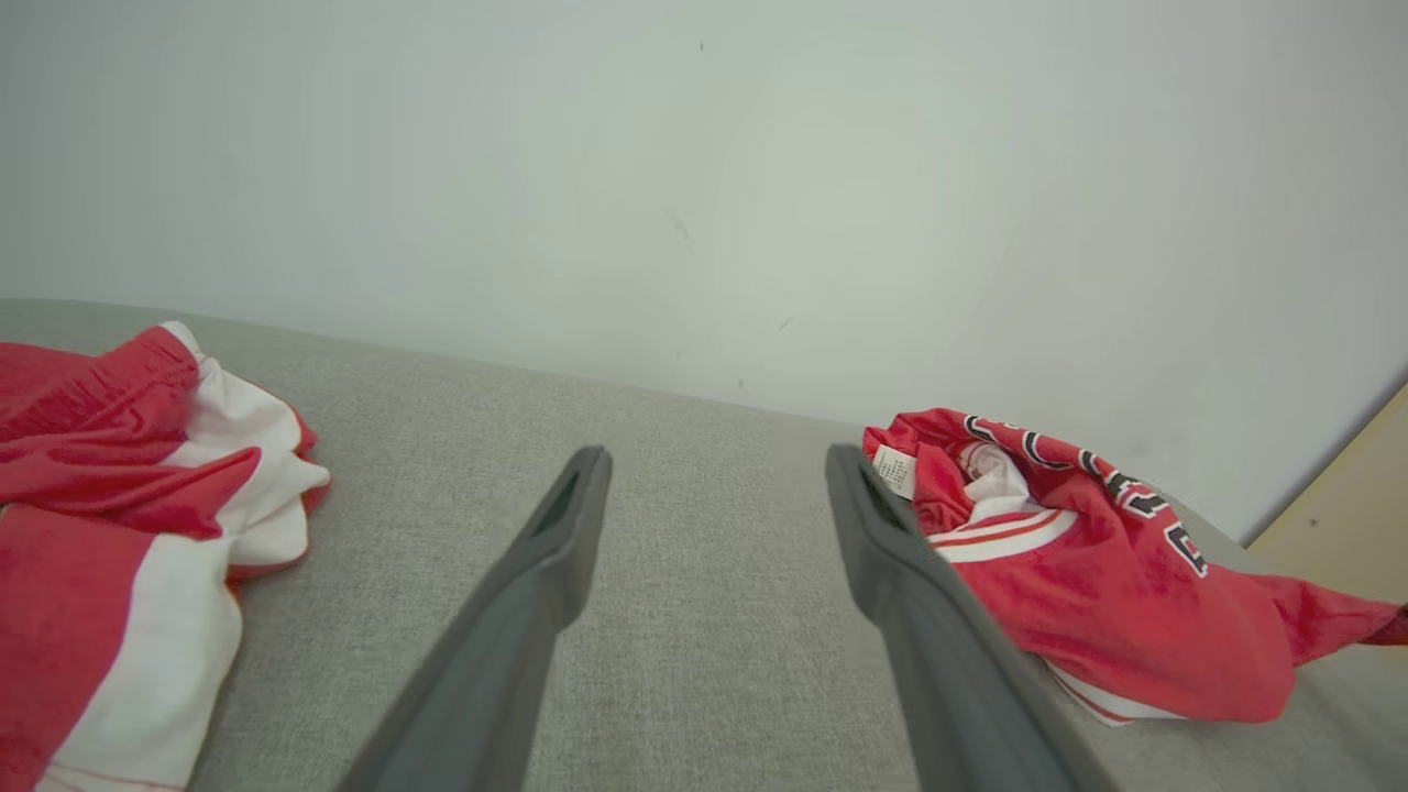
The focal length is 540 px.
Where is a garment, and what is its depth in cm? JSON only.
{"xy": [1170, 636], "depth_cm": 21.0}
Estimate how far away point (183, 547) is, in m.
0.137
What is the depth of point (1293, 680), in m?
0.230
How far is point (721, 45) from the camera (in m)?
0.434
